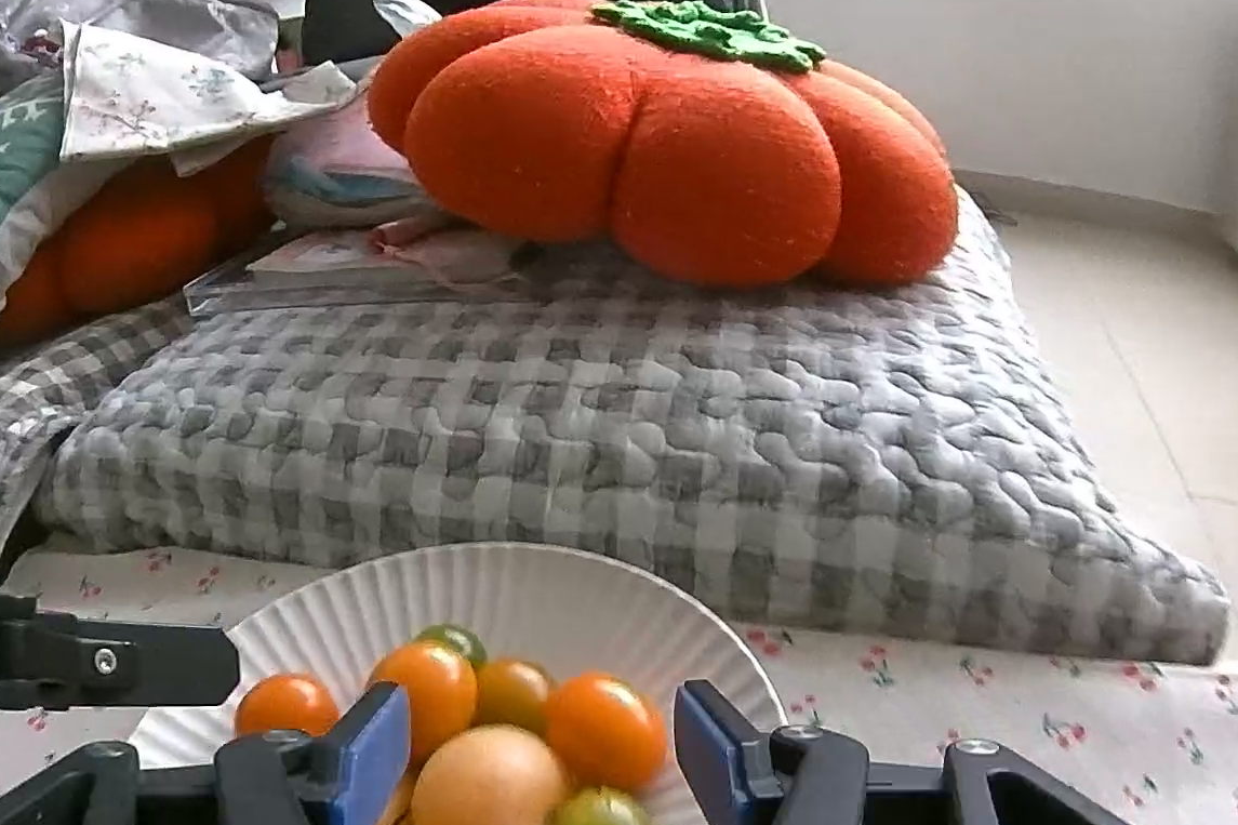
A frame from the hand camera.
What's the minimum gripper opening that fits around the orange tomato at pixel (609, 735) (cm)? Use a full sentence.
The orange tomato at pixel (609, 735) measures 3.8 cm across.
please estimate depth for the big orange pumpkin pillow at pixel (699, 135)
(Unit: cm) Use a full sentence.
Along the camera's viewing axis, the big orange pumpkin pillow at pixel (699, 135) is 33.9 cm out.
